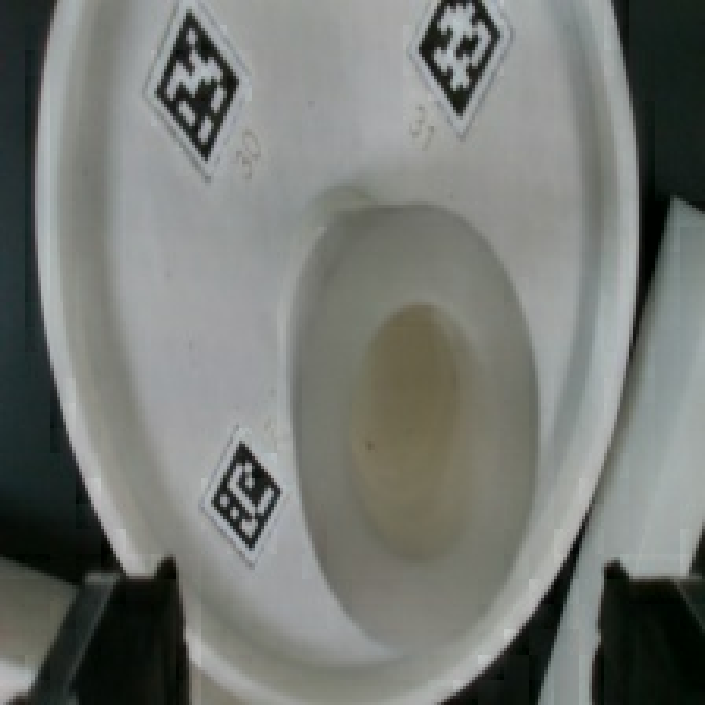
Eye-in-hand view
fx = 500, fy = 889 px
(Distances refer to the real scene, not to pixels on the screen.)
Query: So how far is the spot at (366, 86) from the spot at (501, 89)? Tell me briefly.
Result: 46 mm or so.
Query: distance between the spot at (48, 445) and the spot at (17, 42)? Tell me briefly.
Result: Straight line: 82 mm.
Query: How far back from the lens is the spot at (501, 89)? Answer in a sentence.
Result: It's 168 mm away.
Query: Now find how far the spot at (476, 92) is from the spot at (95, 42). Answer in a sentence.
Result: It's about 124 mm.
Query: i need the depth for the spot at (17, 42)
Tell me briefly.
Result: Around 162 mm.
Query: How far is the spot at (218, 379) from where the picture was taken? Tell me briefly.
Result: 183 mm or so.
Query: How far does the spot at (48, 445) lie from the point of view of this shot? Tell me briefly.
Result: About 190 mm.
